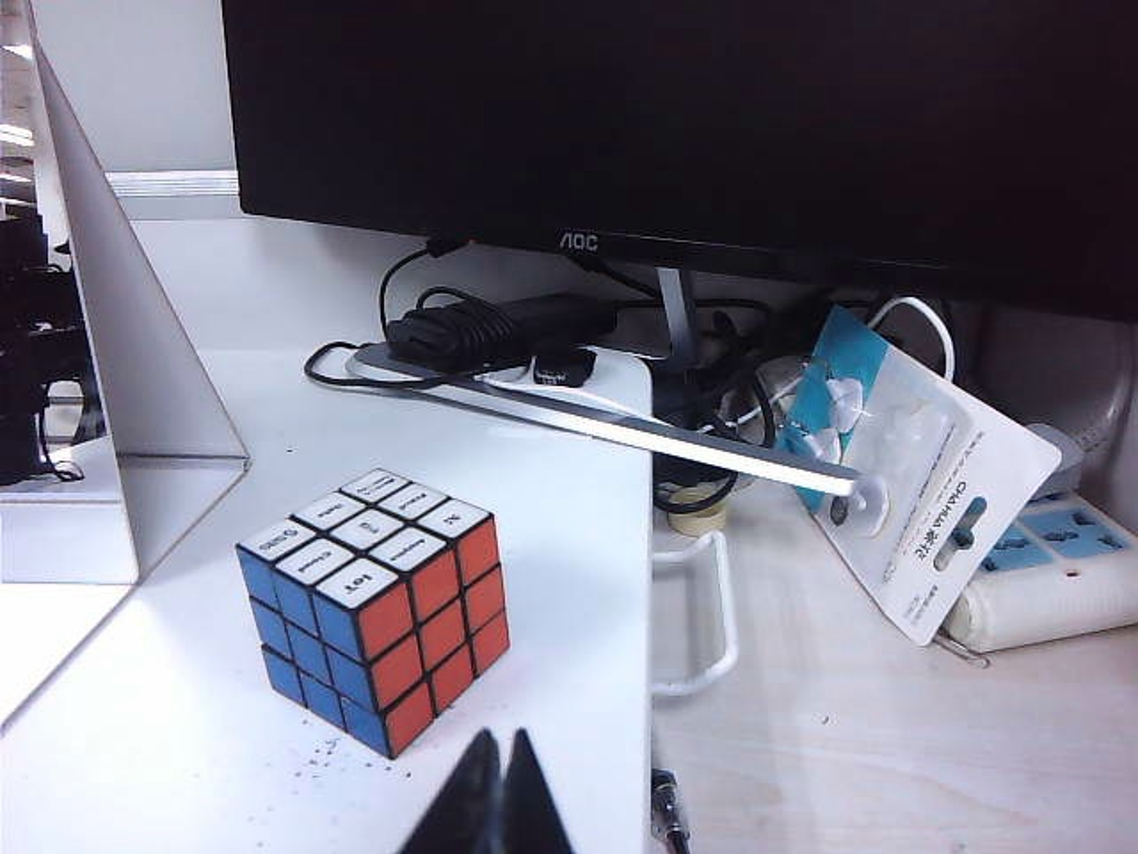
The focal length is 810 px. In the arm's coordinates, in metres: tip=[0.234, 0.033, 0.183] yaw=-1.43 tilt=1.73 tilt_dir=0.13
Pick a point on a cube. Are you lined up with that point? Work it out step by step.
Cube: at (376, 607)
Going straight down, the gripper lands: below the image
Offset right in the image ≈ -0.051 m
Offset up in the image ≈ 0.110 m
Image right, in the arm's axes = (cos(yaw), sin(yaw)) = (cos(-1.43), sin(-1.43)) = (0.140, -0.990)
Image up, in the arm's axes = (-sin(yaw), cos(yaw)) = (0.990, 0.140)
Move = offset right × image right + offset up × image up = -0.051 × (0.140, -0.990) + 0.110 × (0.990, 0.140) = (0.102, 0.066) m
New position = tip + move = (0.234, 0.033) + (0.102, 0.066) = (0.336, 0.099) m
Length of the move = √(0.102² + 0.066²) = 0.121 m
Lined up (within 0.02 m)? 0.121 ≥ 0.02, so no
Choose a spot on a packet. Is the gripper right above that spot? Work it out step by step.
Packet: at (907, 470)
Going straight down, the gripper lands: below the image
Offset right in the image ≈ 0.153 m
Offset up in the image ≈ 0.270 m
Image right, in the arm's axes = (cos(yaw), sin(yaw)) = (cos(-1.43), sin(-1.43)) = (0.140, -0.990)
Image up, in the arm's axes = (-sin(yaw), cos(yaw)) = (0.990, 0.140)
Move = offset right × image right + offset up × image up = 0.153 × (0.140, -0.990) + 0.270 × (0.990, 0.140) = (0.289, -0.114) m
New position = tip + move = (0.234, 0.033) + (0.289, -0.114) = (0.523, -0.081) m
Length of the move = √(0.289² + (-0.114)²) = 0.311 m
Lined up (within 0.02 m)? 0.311 ≥ 0.02, so no
